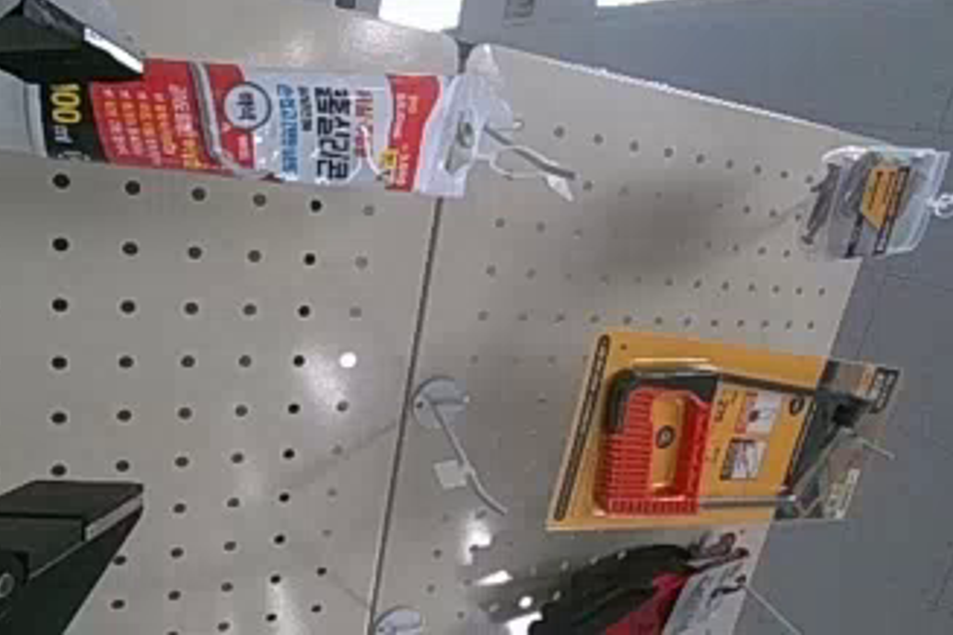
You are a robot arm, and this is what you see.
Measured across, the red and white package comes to 37 mm.
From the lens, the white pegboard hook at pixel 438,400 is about 393 mm away.
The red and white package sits 207 mm from the camera.
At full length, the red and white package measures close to 153 mm.
